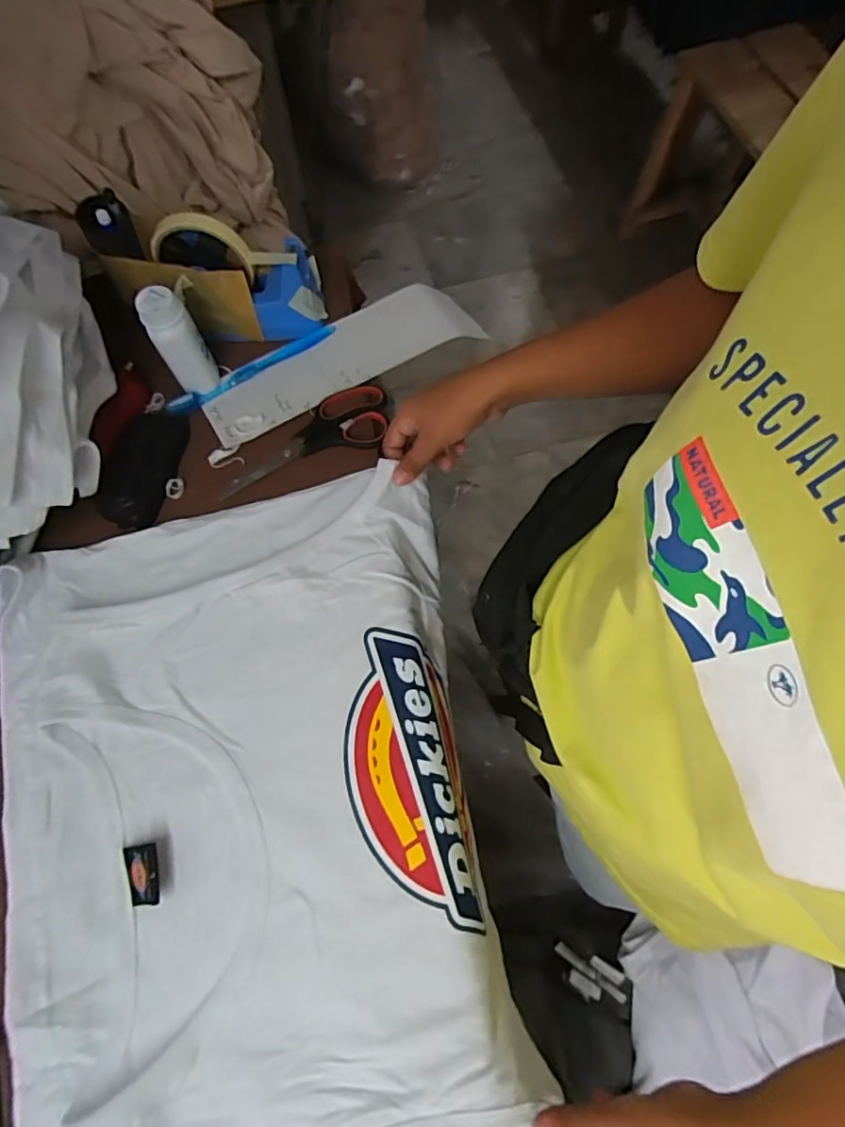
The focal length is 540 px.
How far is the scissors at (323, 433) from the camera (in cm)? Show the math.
Edge pixels: (225, 487), (385, 432)
Physical span across the view ~ 15.8 cm
Span in pixels = sqrt((385 - 225)**2 + (487 - 432)**2) = 169 px
Distance from the camera = focal length * physical span / span in pixels = 540 * 15.8 / 169 = 50.5 cm
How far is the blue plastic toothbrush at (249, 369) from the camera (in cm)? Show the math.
Edge pixels: (168, 413), (334, 331)
Physical span across the view ~ 18.2 cm
Span in pixels = sqrt((334 - 168)**2 + (413 - 331)**2) = 185 px
Distance from the camera = focal length * physical span / span in pixels = 540 * 18.2 / 185 = 53.1 cm
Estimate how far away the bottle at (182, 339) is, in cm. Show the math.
Edge pixels: (146, 286), (206, 393)
Physical span across the view ~ 11.0 cm
Span in pixels = sqrt((206 - 146)**2 + (393 - 286)**2) = 123 px
Distance from the camera = focal length * physical span / span in pixels = 540 * 11.0 / 123 = 48.3 cm
